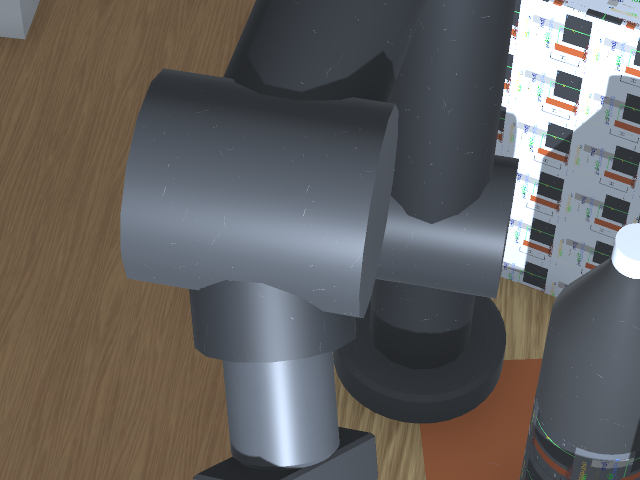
What is the distance between the camera and pixel x=424, y=381 in m?
=> Approximately 1.29 m.
which is nearer, pixel x=624, y=38 or pixel x=20, y=31
=> Pixel x=624, y=38 sits closer.
What distance separates pixel x=380, y=293 from the camera in m?
=> It's about 1.26 m away.
